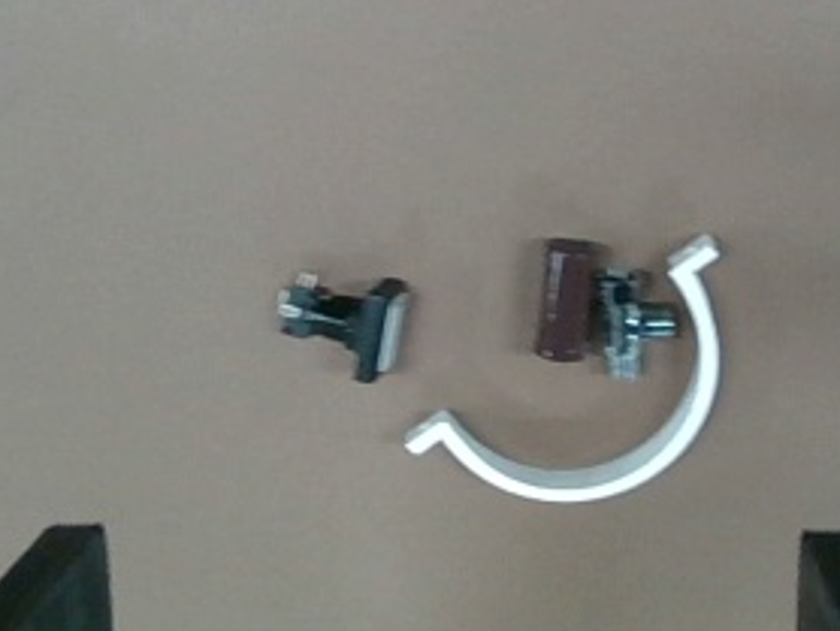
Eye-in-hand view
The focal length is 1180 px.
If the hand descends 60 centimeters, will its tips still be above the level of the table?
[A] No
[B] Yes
A

